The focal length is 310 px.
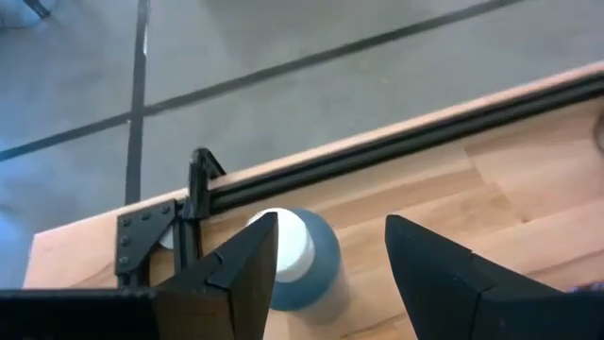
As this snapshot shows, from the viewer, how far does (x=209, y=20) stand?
6.273 ft

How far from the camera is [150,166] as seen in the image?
1.431m

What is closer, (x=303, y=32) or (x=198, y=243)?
(x=198, y=243)

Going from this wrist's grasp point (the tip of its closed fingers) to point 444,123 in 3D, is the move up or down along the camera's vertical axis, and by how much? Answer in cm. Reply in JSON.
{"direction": "up", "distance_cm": 6.9}

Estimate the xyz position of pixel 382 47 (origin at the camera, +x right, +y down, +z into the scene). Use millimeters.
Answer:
(398, -639, 1556)

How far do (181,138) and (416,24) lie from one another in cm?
134.1

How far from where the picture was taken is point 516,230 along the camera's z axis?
0.860 ft

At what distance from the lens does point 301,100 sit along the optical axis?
147.7cm

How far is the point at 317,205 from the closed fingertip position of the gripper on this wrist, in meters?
0.193

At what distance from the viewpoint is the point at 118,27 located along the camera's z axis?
2037mm

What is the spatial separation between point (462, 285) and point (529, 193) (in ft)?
0.899

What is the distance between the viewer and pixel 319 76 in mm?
1534

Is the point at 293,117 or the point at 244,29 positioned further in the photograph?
the point at 244,29

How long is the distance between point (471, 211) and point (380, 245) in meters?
0.089

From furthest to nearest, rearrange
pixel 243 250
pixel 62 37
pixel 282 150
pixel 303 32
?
1. pixel 62 37
2. pixel 303 32
3. pixel 282 150
4. pixel 243 250

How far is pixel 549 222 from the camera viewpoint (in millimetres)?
262

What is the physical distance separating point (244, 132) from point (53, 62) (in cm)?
154.7

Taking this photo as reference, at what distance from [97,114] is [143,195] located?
667 millimetres

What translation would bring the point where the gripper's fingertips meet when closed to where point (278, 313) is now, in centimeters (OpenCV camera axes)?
(-3.2, 10.1, 15.1)

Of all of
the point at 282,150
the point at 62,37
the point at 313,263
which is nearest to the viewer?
the point at 313,263

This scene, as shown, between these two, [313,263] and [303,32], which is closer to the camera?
[313,263]

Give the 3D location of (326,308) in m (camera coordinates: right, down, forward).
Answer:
(0.018, 0.114, 0.257)

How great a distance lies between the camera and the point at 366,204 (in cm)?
29.5

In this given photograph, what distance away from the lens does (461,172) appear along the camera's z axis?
0.295 metres

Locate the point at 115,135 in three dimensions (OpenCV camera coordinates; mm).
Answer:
(-976, -193, 1567)

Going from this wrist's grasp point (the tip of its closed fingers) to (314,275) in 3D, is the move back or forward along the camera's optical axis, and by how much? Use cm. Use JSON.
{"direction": "forward", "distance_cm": 3.3}

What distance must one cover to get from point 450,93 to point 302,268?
1438mm
